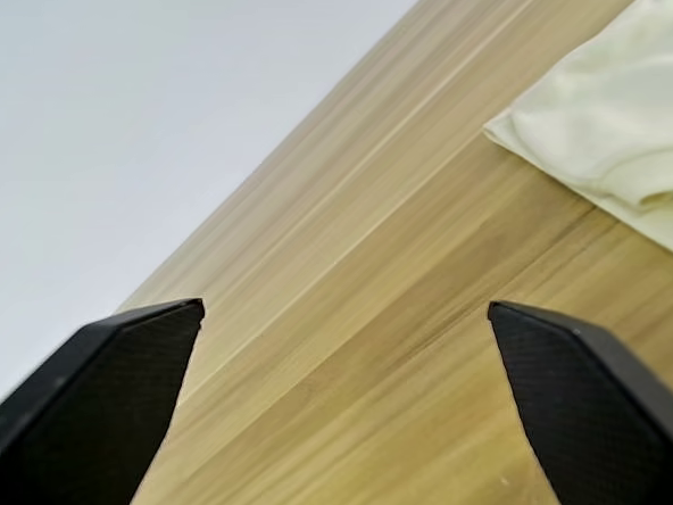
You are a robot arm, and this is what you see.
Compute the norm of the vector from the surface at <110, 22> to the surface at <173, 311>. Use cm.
approx 50.3cm

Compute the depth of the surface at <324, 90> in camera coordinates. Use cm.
The depth is 51.6cm.

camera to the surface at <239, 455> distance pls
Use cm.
The surface at <239, 455> sits about 21.4cm away.

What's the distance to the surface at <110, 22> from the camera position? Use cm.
It's about 42.6cm away.

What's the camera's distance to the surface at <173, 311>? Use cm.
About 8.4cm from the camera.

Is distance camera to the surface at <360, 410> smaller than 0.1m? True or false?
False

